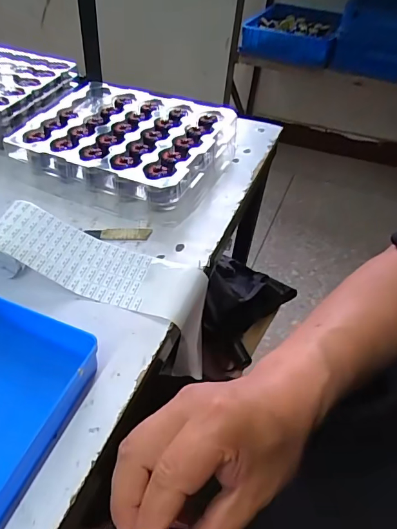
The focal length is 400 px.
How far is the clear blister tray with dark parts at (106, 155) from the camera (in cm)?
66.8
